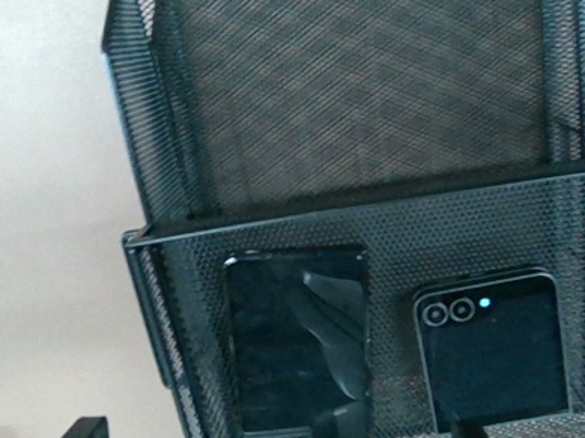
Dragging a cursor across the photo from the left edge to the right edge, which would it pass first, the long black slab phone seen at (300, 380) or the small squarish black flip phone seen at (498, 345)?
the long black slab phone

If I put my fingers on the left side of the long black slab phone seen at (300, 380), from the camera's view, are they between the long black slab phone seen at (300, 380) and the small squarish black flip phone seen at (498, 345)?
no

